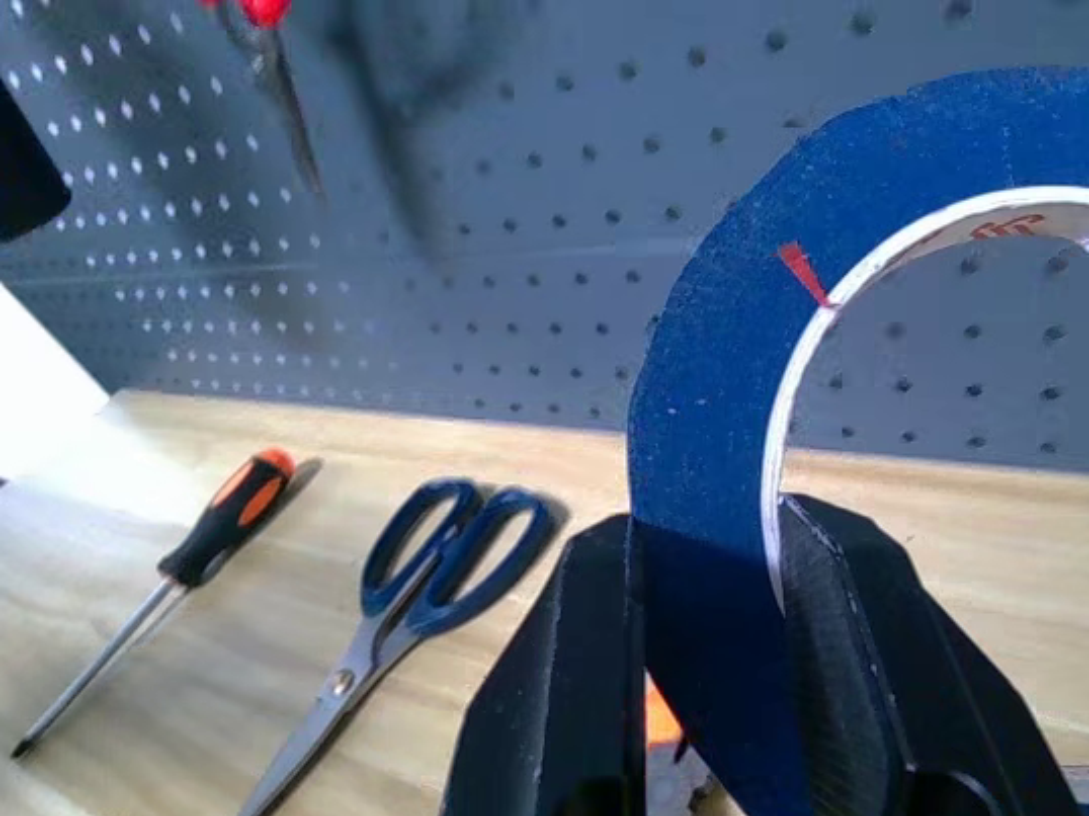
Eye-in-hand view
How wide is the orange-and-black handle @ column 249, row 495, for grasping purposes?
I'd say 2.7 cm.

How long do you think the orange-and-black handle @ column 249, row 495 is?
I'd put the orange-and-black handle @ column 249, row 495 at 8.8 cm.

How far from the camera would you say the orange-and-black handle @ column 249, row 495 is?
The orange-and-black handle @ column 249, row 495 sits about 43.4 cm away.

